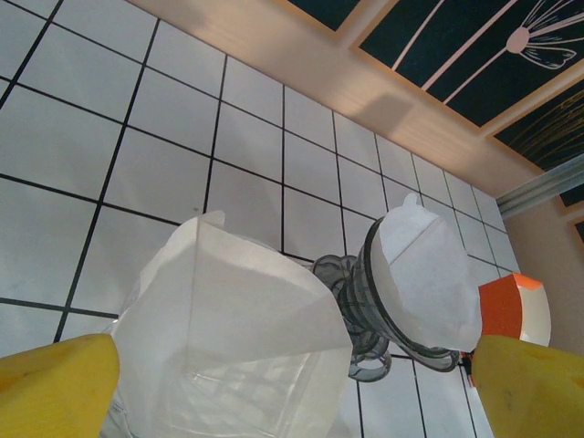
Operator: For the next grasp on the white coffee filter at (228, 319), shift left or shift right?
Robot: Left
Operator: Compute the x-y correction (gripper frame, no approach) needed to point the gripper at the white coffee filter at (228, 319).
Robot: Left: 3.5 cm, down: 6.1 cm
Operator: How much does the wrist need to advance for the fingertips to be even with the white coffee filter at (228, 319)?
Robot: Roughly 8.1 cm
